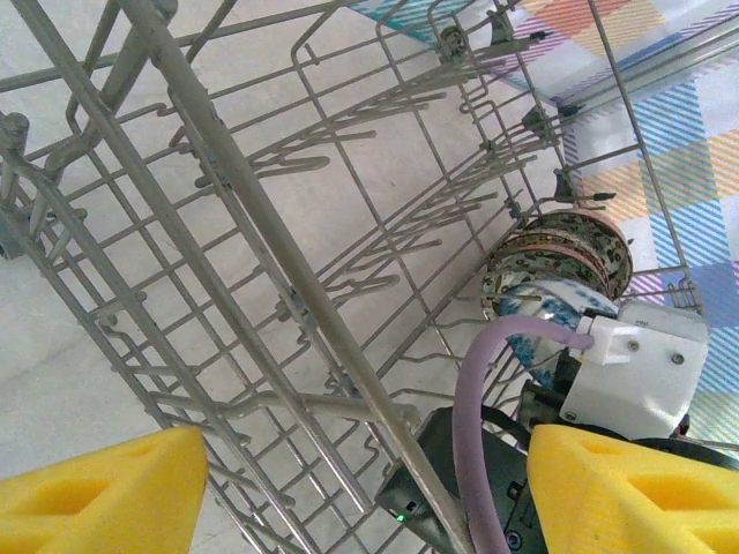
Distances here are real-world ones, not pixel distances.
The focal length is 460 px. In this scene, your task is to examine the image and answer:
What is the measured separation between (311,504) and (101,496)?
30.5 centimetres

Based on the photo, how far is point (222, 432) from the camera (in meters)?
0.151

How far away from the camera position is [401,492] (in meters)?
0.218

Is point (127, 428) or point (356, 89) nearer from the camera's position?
point (127, 428)

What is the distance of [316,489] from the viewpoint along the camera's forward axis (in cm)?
34.0

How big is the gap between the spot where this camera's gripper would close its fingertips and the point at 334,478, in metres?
0.284

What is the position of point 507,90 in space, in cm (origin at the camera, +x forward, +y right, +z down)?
(63.1, 20.2, -26.3)

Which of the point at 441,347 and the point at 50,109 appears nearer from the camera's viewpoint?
the point at 50,109

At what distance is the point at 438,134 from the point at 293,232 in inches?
8.97

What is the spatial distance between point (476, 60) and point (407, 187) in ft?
0.569

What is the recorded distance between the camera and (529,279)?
39.9 centimetres

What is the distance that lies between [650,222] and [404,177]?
0.453 metres

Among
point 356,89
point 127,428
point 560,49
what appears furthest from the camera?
point 560,49

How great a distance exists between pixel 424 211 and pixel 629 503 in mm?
417

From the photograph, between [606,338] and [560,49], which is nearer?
[606,338]

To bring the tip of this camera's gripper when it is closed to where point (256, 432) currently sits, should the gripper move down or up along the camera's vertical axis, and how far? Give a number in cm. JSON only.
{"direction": "down", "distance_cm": 7.5}

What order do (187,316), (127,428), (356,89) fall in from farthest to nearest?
(356,89) → (187,316) → (127,428)

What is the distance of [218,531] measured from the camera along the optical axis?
11.54 inches

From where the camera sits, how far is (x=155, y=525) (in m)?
0.073

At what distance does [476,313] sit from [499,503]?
0.955 ft

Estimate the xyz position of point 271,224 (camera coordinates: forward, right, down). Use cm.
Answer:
(8.1, -1.6, -1.0)

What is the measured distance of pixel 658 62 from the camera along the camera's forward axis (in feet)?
2.113

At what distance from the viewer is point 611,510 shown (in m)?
0.064

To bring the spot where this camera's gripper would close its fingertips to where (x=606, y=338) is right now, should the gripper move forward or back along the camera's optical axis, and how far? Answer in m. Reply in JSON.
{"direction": "forward", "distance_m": 0.142}

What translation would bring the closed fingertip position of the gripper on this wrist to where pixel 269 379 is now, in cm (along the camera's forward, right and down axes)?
(2.4, -2.5, -0.9)

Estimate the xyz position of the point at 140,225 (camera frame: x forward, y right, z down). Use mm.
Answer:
(293, -145, -34)

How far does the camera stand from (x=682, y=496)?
0.228 ft
